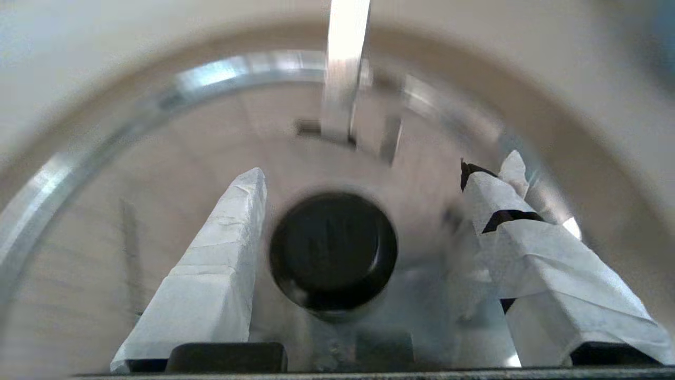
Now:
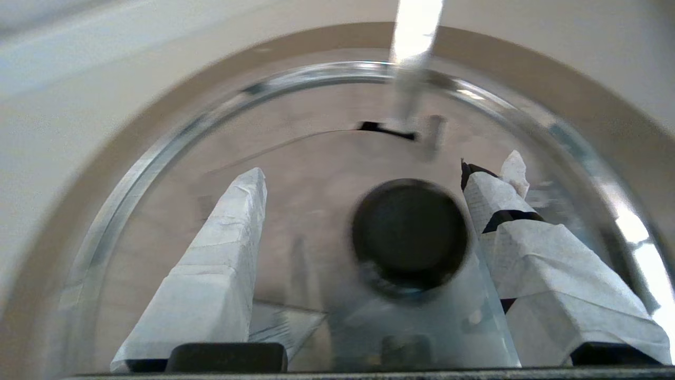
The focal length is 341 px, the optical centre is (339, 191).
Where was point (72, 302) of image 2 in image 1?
out of view
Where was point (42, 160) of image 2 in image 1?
out of view
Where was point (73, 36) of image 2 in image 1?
out of view
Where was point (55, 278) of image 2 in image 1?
out of view
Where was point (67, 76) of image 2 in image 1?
out of view
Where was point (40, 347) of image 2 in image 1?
out of view
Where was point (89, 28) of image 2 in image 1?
out of view
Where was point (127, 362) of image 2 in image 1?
on the gripper
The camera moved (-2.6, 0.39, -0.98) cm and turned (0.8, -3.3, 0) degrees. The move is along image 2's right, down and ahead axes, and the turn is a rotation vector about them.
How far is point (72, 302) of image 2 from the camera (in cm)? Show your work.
Same point in image 1: out of view, so can't triangulate
Depth by eye: about 15.2 cm
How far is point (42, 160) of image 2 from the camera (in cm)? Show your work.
Same point in image 1: out of view, so can't triangulate
Depth by eye: about 19.6 cm
